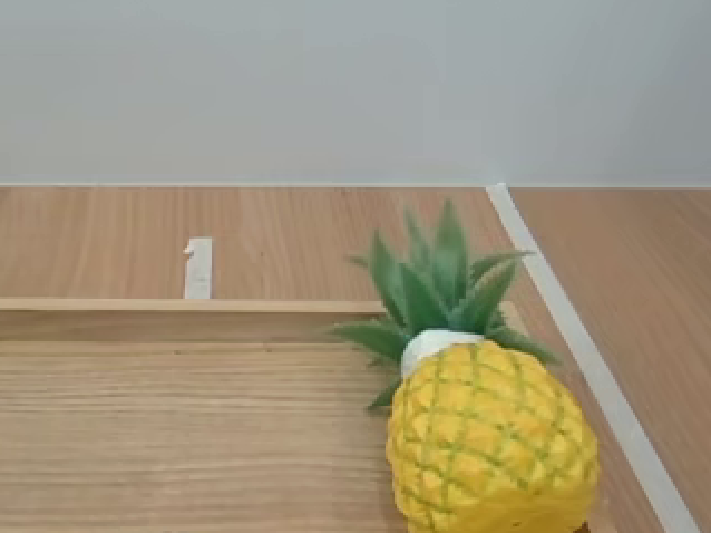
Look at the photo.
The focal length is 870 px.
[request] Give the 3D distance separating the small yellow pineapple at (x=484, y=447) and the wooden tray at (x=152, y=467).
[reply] About 11.7 centimeters, straight-line.
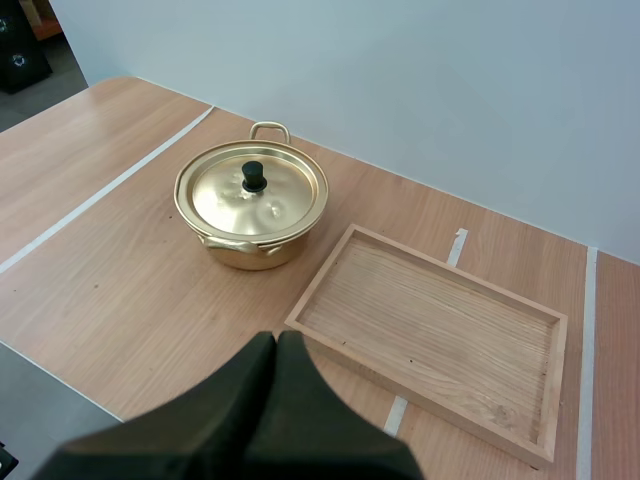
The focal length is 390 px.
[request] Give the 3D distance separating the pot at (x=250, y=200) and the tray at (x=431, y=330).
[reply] About 23.7 centimeters, straight-line.
